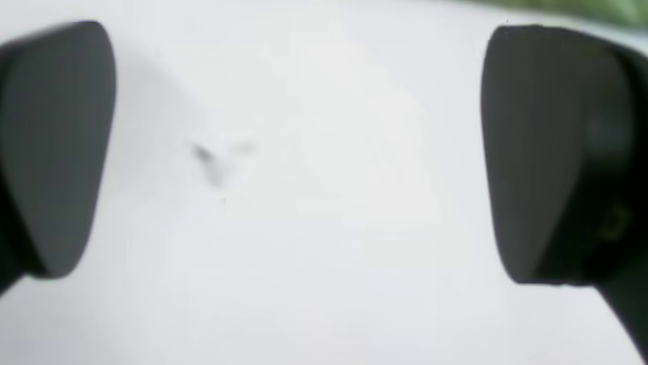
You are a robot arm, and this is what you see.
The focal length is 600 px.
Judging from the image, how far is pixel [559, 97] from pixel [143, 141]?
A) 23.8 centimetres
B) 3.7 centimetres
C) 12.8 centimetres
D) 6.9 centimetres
C
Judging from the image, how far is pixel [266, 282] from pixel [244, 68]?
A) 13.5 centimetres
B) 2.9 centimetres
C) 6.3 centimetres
C
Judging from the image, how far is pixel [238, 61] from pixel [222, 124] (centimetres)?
2.0 centimetres
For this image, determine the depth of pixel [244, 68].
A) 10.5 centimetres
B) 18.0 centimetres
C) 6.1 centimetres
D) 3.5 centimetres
B
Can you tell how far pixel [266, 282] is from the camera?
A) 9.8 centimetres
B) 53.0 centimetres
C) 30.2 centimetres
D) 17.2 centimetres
D
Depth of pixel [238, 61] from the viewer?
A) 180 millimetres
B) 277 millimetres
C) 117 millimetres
A
